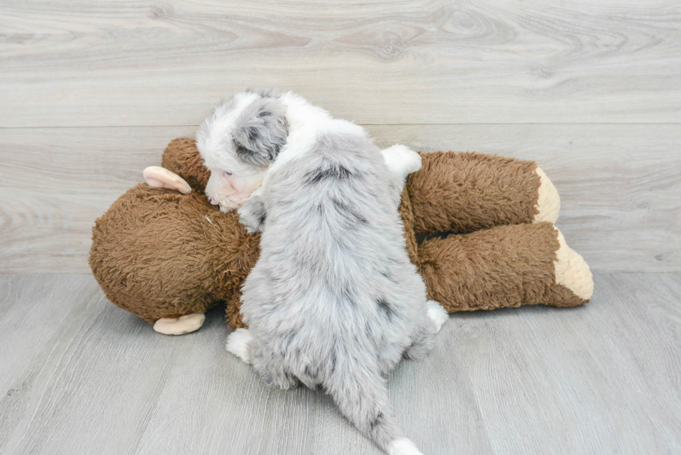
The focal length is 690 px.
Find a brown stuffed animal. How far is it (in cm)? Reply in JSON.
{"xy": [437, 211], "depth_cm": 79.5}
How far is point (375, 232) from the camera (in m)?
0.658
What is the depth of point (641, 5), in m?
0.772
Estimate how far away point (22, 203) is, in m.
0.871
